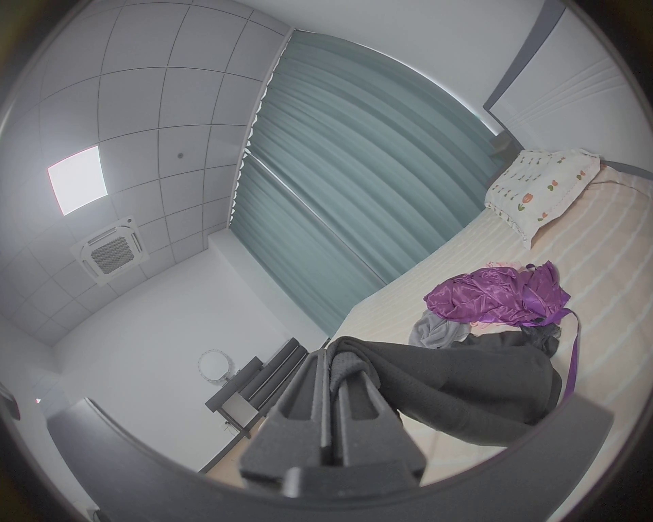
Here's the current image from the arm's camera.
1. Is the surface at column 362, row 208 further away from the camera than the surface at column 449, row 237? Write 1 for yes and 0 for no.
1
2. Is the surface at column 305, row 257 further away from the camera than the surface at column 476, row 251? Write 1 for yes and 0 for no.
1
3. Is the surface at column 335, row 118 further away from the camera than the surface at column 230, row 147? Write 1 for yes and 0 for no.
0
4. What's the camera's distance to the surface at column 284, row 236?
It's roughly 2.44m from the lens.
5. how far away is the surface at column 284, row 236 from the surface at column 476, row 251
I'd say 2.21m.
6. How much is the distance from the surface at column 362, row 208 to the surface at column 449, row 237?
Around 0.85m.
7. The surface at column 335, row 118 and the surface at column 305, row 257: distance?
~1.68m
